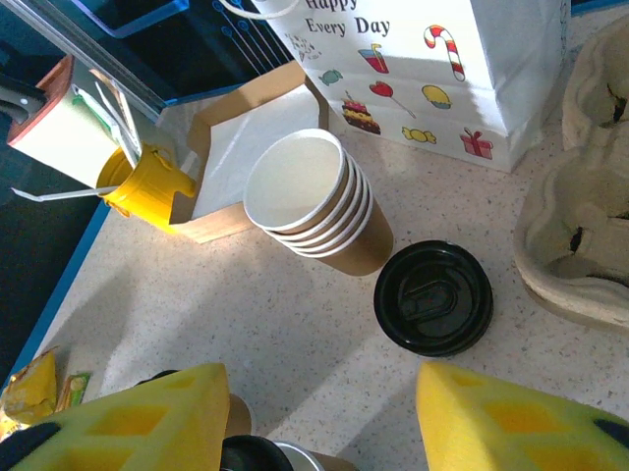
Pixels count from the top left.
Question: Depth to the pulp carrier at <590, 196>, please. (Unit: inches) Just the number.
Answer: 9.8

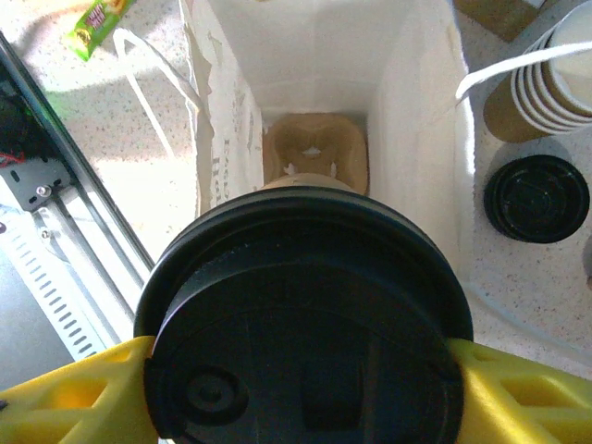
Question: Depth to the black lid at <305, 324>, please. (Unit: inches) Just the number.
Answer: 2.9

